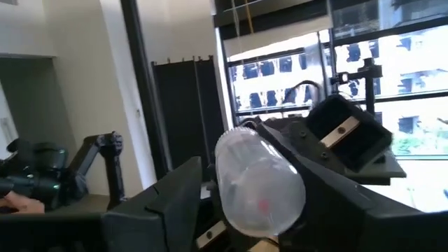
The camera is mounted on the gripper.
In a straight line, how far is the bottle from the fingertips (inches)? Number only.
0.9
